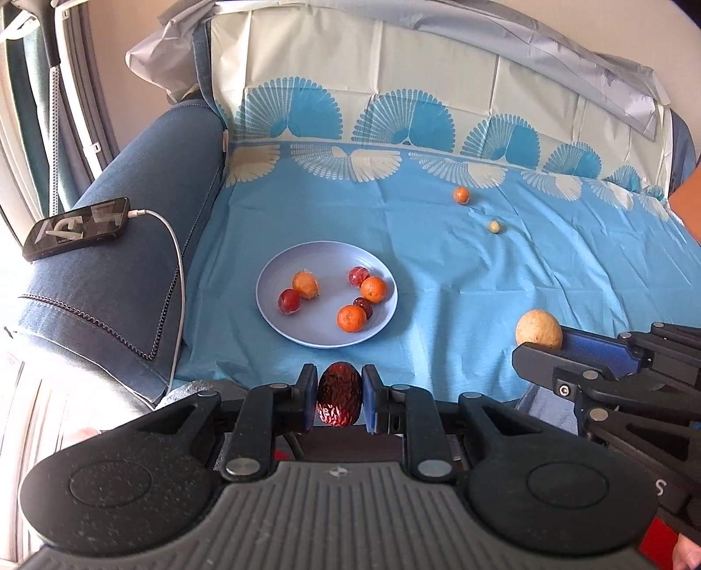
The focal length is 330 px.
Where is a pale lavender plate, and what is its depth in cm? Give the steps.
Position in the image: (281, 320)
Endpoints: (255, 295), (398, 295)
Apparent span = 398 − 255 = 143 px
True span ≈ 20.1 cm
Depth = focal length × true span ÷ apparent span = 330 × 20.1 ÷ 143 = 46.4 cm
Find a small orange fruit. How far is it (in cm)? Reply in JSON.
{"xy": [461, 194], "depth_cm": 63.8}
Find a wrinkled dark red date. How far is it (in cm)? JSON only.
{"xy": [340, 395], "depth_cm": 12.8}
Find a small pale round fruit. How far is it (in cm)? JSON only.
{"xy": [495, 227], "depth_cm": 59.4}
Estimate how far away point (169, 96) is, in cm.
63.2
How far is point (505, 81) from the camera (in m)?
0.654
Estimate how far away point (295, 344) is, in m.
0.408
